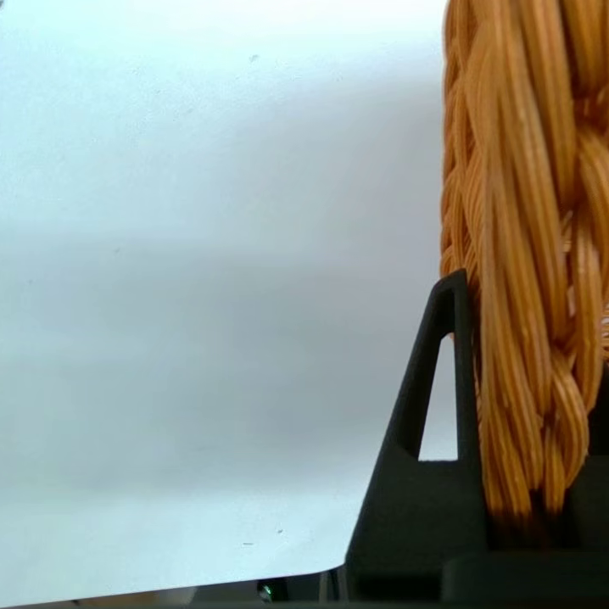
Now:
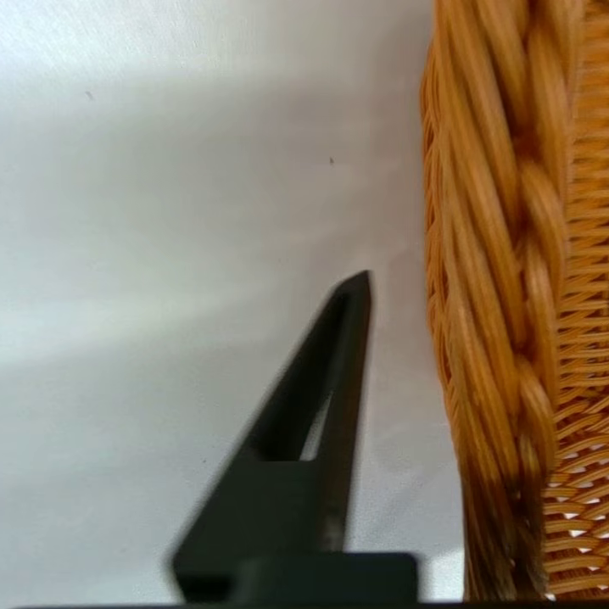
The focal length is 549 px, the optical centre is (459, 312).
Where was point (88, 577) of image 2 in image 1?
[366, 318]
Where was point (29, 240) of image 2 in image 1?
[401, 140]
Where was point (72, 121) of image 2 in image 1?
[431, 96]
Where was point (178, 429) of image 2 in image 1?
[425, 251]
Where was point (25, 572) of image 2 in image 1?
[344, 302]
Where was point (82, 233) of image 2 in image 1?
[420, 142]
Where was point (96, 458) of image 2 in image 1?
[390, 252]
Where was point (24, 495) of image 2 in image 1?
[358, 260]
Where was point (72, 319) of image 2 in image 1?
[404, 179]
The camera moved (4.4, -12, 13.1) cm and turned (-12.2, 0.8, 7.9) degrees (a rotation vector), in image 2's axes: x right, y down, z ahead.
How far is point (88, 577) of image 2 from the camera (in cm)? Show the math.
Same point in image 1: (366, 318)
Lens distortion: small
Without the rotation = (366, 318) rotated by (12.2, -0.8, -7.9) degrees = (350, 214)
Parallax in y = 214 - 577 = -363 px
Pixels from centre = 214 - 312 = -98 px
Depth = (focal length * move down - pixels from centre * move ahead) / parallax = (549 * (-12) - (-98) * 13.1) / (-363) = (-6588 - (-1283.8)) / (-363) = -5304.2 / (-363) = 14.6 cm
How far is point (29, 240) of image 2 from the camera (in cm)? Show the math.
Same point in image 1: (401, 140)
Lens distortion: too large to triangulate
Depth by eye ~ 11.6 cm
